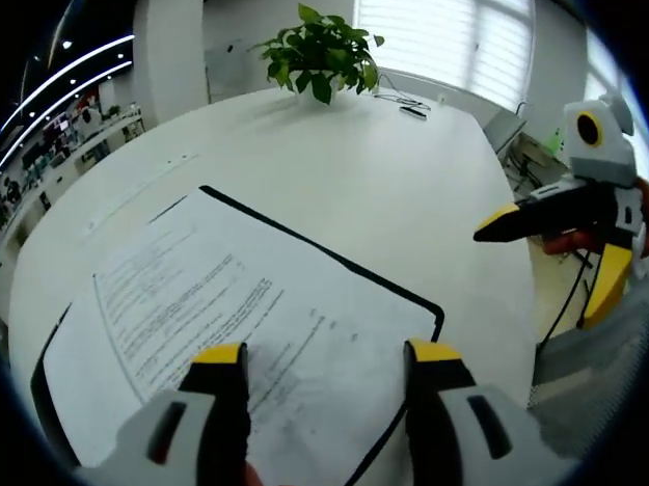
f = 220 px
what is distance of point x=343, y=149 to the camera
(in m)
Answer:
0.356
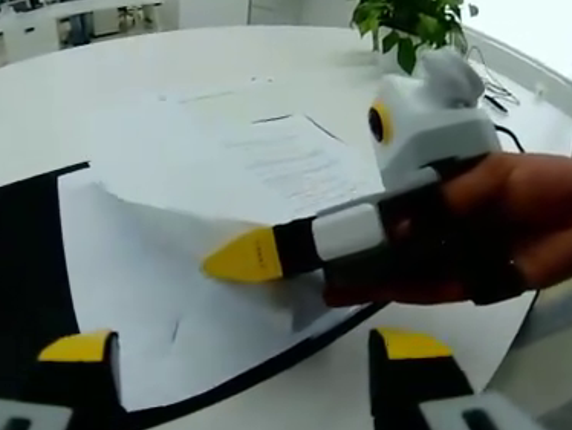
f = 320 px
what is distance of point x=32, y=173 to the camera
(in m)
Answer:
0.316
